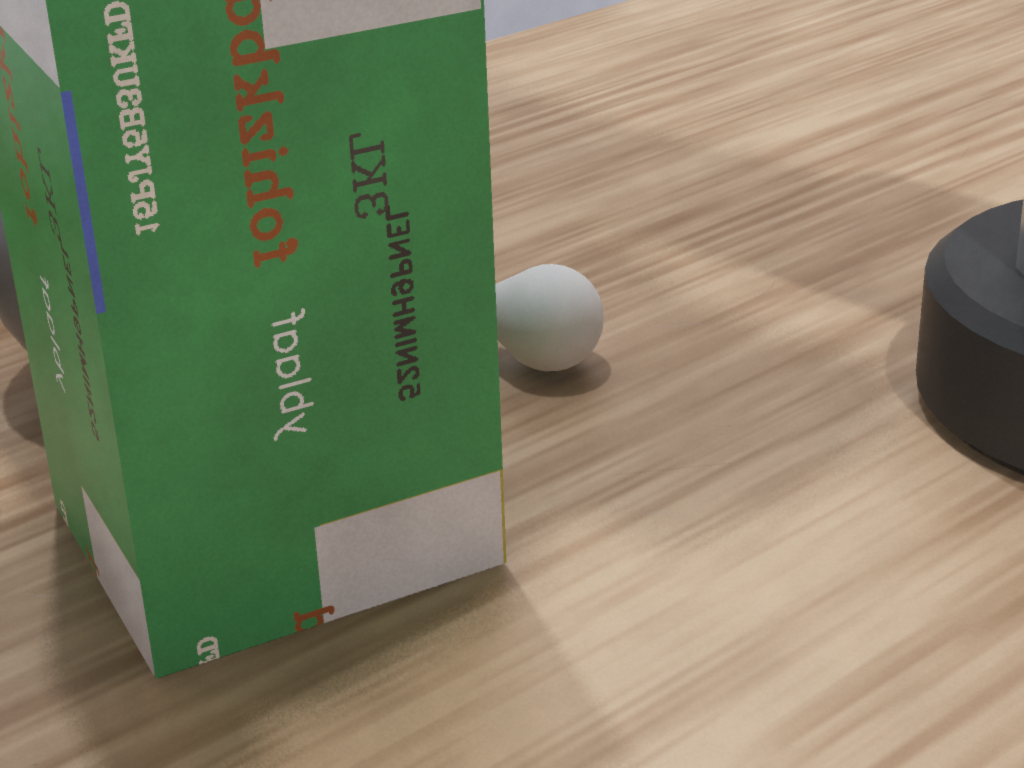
Work out whether the bulb seen at (548,317) or pixel (258,171) is the more distant one. Answer: Probably the bulb seen at (548,317).
Please report the distance between the lens and pixel (168,123). Answer: Approximately 28.9 cm.
Estimate how far from the lens pixel (34,173) is. Answer: The camera is 31.4 cm from pixel (34,173).
If I'm looking through this camera, how far away is pixel (0,230)? Answer: I'd estimate 40.4 cm.
Checking: how far is pixel (978,302) from my camera right now? Answer: Close to 38.6 cm.
Pixel (53,400) — depth? Answer: The depth is 35.7 cm.
